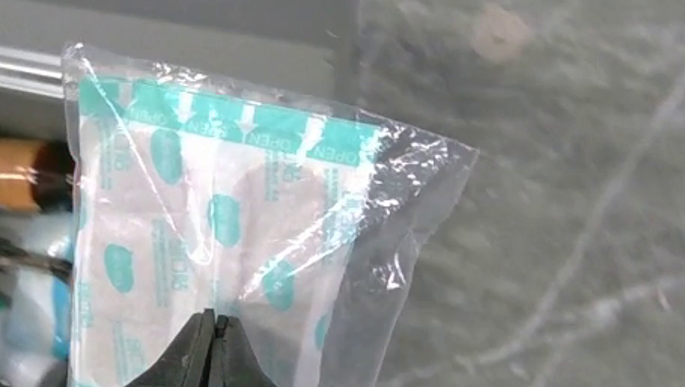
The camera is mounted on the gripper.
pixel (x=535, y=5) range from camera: 16.5 in.
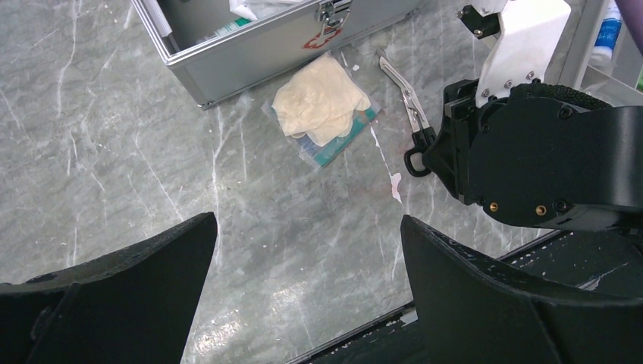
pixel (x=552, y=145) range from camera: 5.1 in.
